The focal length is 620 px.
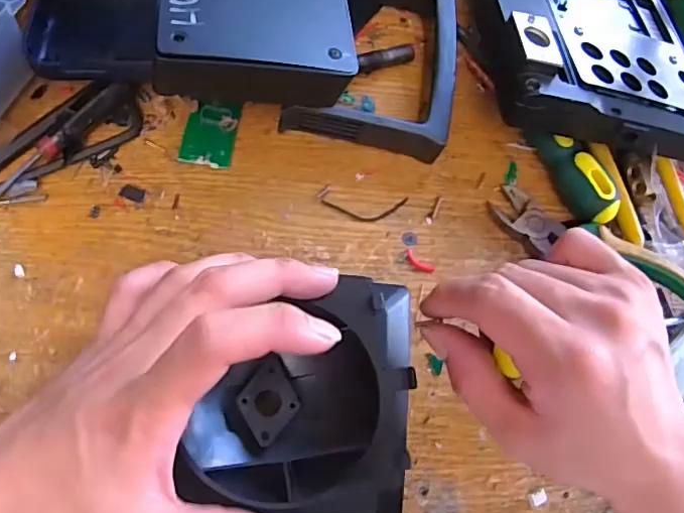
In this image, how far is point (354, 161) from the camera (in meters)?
0.340

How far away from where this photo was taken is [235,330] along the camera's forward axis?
204 mm

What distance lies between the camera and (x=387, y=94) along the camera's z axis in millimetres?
357

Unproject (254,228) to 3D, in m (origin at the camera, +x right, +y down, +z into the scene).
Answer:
(-0.045, -0.015, 0.321)

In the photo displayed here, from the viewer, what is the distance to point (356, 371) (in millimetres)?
262

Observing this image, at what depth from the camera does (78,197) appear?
312 mm

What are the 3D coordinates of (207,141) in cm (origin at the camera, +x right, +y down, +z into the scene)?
(-7.2, -6.3, 32.8)

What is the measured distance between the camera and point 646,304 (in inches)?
9.47

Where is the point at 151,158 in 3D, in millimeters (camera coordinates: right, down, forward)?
(-102, -54, 324)

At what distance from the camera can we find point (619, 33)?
1.121 ft

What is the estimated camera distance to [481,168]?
35.2 cm

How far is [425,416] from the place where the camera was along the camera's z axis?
0.988 feet
